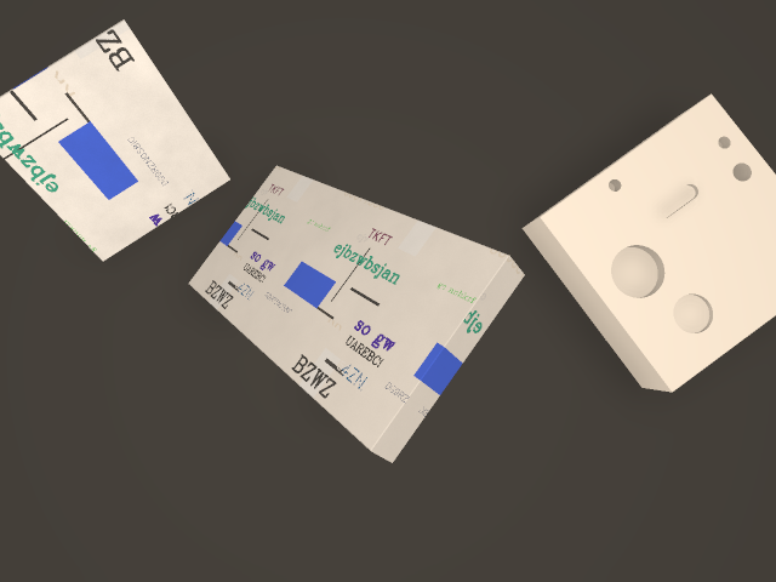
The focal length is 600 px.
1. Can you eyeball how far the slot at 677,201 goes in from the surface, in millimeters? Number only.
4
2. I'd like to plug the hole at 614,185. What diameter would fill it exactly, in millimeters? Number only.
10
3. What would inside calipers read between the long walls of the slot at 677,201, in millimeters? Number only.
12
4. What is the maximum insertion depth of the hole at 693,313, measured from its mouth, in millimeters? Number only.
5
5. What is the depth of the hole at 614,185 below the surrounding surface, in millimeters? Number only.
11
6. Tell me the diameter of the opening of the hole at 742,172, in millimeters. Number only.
15
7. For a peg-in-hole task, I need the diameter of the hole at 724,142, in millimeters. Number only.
10
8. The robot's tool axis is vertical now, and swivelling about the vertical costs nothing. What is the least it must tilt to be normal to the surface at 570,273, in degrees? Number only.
90
